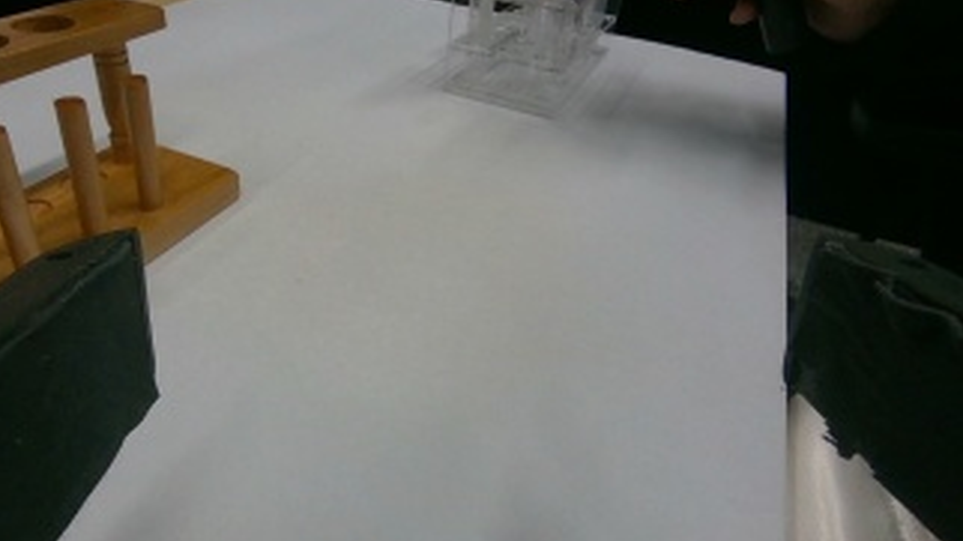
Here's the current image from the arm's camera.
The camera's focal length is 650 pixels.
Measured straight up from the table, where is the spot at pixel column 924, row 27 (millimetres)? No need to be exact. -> 90 mm
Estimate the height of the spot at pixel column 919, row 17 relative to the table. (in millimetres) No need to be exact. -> 95 mm
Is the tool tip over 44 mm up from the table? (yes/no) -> Yes
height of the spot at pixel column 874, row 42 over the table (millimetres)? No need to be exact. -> 77 mm
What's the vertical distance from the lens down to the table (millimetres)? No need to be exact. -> 168 mm
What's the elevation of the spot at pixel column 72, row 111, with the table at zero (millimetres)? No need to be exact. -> 70 mm
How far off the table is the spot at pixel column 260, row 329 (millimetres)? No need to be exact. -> 0 mm
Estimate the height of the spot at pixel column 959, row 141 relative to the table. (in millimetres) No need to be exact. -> 31 mm
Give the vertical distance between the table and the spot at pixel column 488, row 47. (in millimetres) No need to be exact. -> 32 mm
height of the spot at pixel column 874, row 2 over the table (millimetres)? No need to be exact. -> 99 mm
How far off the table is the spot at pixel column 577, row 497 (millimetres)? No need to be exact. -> 0 mm
